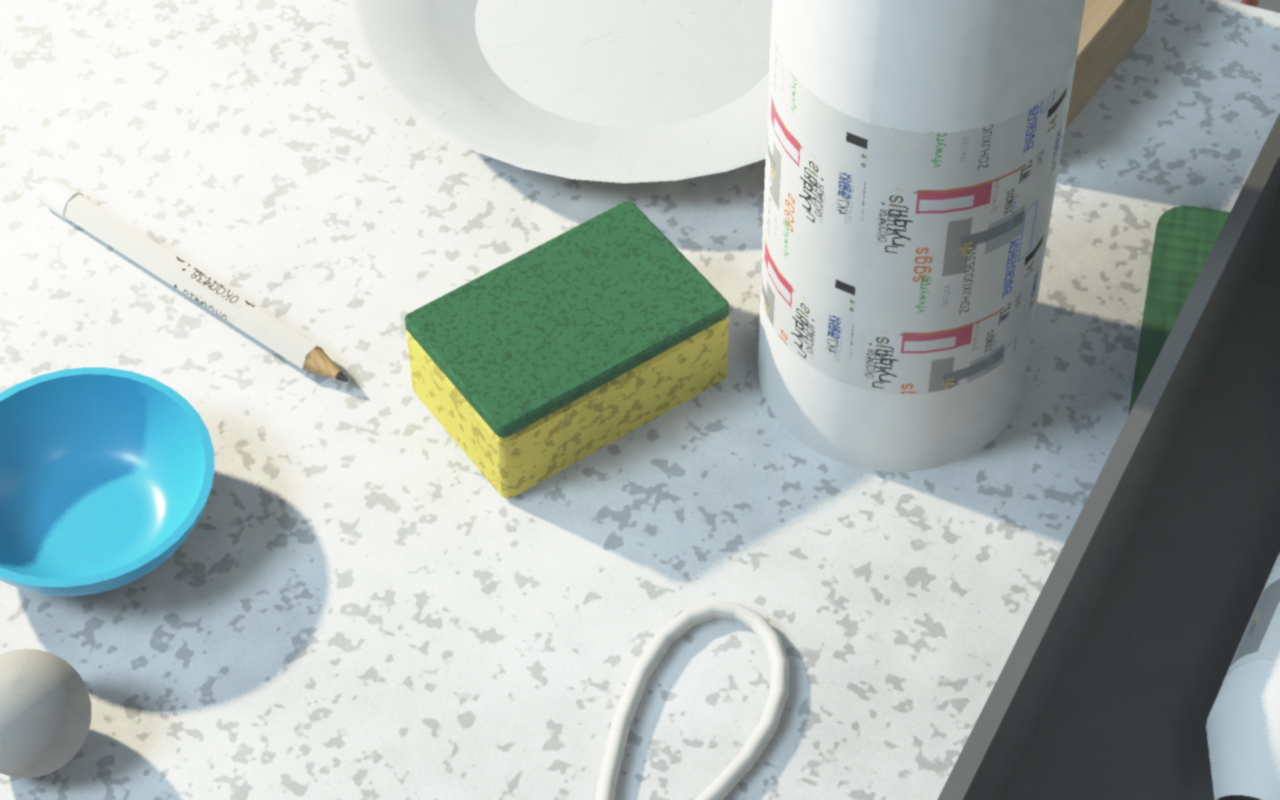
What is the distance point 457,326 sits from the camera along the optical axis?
34.23 inches

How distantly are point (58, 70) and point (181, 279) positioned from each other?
0.124m

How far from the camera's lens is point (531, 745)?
816 mm

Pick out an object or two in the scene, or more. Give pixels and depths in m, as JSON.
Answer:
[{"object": "sponge", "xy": [567, 347], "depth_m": 0.864}, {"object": "pencil", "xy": [187, 278], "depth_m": 0.921}]

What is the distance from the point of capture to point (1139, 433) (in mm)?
792

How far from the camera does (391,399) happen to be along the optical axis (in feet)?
2.953

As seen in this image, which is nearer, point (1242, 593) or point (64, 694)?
point (64, 694)

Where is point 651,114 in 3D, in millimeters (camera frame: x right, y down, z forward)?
(4, -102, 976)

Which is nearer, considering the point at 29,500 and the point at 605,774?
the point at 605,774

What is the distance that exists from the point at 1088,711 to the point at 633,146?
26.7 cm

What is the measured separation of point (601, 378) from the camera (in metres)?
0.857

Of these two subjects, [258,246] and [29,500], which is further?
[258,246]

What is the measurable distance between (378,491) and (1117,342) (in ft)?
0.822

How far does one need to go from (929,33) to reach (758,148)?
216 millimetres

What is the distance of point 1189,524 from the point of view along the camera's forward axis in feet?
2.822

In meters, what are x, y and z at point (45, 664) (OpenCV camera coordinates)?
(-0.172, 0.077, 0.794)

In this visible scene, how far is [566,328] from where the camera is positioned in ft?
2.850

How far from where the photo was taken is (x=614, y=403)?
2.858 ft
